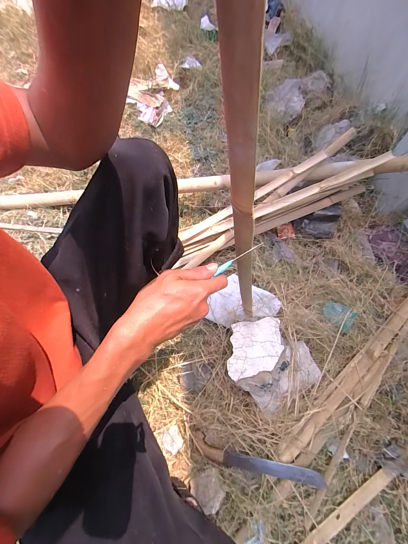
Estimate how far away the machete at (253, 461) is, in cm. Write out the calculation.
Edge pixels: (196, 444), (325, 487)
Actual size ≈ 33.2 cm
Apparent size = √((325 − 196)² + (487 − 444)²) = 136 px
Focal length ≈ 230 px
Depth = focal length × actual size ÷ apparent size = 230 × 33.2 ÷ 136 = 56.1 cm
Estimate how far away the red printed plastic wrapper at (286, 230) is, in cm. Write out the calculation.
Edge pixels: (276, 234), (294, 230)
Actual size ≈ 6.2 cm
Apparent size = √((294 − 276)² + (234 − 230)²) = 18 px
Depth = focal length × actual size ÷ apparent size = 230 × 6.2 ÷ 18 = 79.2 cm
